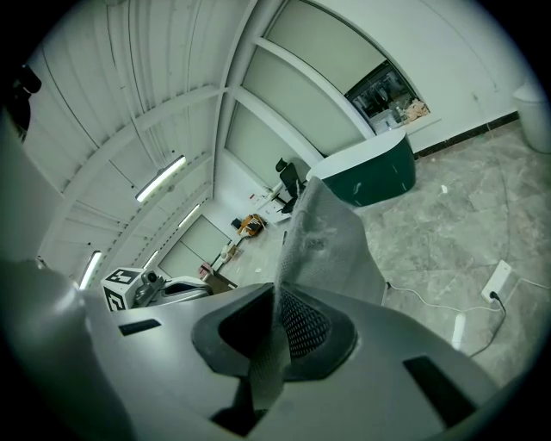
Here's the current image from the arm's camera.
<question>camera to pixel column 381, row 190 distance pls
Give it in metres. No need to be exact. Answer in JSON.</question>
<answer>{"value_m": 1.10}</answer>
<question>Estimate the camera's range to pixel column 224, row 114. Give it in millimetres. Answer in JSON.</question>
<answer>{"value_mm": 2129}</answer>
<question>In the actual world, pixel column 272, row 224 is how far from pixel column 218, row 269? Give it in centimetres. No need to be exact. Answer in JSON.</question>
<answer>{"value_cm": 389}</answer>
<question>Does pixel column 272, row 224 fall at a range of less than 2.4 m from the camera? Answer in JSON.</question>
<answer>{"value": false}</answer>
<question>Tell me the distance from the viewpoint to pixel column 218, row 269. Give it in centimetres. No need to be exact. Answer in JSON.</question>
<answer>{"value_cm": 569}</answer>
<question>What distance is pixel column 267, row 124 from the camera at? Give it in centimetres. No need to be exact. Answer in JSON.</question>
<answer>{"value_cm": 192}</answer>
